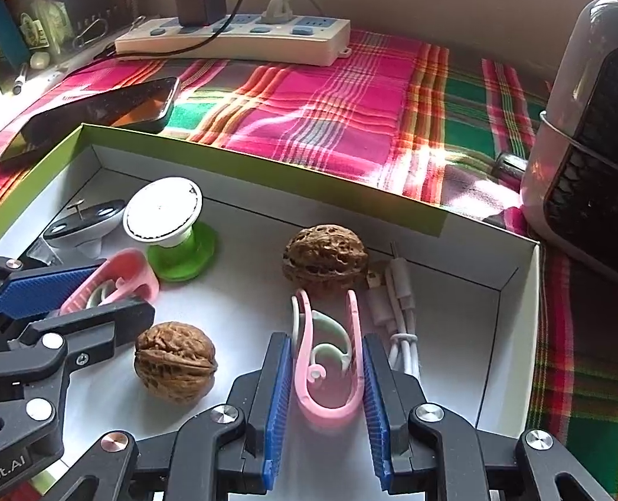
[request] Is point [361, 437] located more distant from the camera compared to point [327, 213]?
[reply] Nope
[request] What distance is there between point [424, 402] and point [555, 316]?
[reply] Approximately 102 mm
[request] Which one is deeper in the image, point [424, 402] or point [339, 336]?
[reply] Point [339, 336]
